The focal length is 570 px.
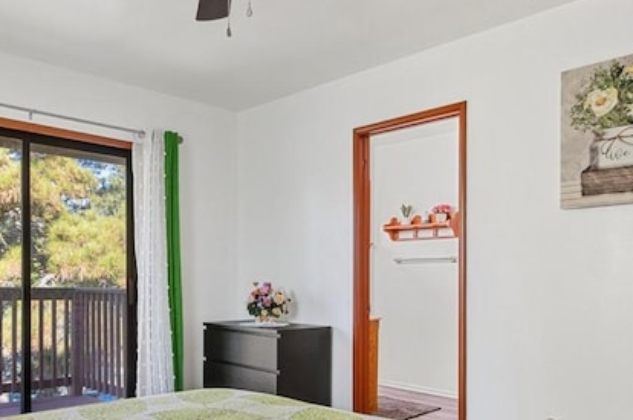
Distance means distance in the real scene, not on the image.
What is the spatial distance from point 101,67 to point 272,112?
4.46 ft

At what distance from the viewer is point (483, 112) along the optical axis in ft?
11.2

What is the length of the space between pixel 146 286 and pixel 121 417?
7.37 ft

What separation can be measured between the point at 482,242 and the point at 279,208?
1726mm

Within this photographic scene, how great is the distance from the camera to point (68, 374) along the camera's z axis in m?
3.96

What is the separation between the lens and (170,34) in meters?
3.36

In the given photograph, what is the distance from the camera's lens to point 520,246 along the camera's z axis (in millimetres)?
3160

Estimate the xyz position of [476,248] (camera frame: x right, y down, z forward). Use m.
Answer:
(0.91, 0.23, 3.35)

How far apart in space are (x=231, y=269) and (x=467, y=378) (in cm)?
220

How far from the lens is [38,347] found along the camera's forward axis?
382cm

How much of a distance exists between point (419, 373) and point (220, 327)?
2.49 meters

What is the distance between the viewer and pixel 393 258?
609cm

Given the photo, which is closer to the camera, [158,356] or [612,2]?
[612,2]

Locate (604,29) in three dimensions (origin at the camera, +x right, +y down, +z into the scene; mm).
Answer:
(1399, -871, 2992)

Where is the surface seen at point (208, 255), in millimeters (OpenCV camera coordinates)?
(-878, 375, 4595)

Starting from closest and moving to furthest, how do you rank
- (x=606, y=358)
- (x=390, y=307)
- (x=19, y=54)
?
(x=606, y=358), (x=19, y=54), (x=390, y=307)

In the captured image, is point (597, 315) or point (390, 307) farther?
point (390, 307)

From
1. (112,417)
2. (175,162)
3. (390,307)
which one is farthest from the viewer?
(390,307)

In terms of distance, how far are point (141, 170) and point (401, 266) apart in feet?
9.75

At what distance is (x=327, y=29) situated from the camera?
11.0ft

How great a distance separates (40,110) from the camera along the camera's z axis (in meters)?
3.74

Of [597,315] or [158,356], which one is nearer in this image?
[597,315]

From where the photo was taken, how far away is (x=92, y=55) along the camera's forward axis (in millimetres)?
3660
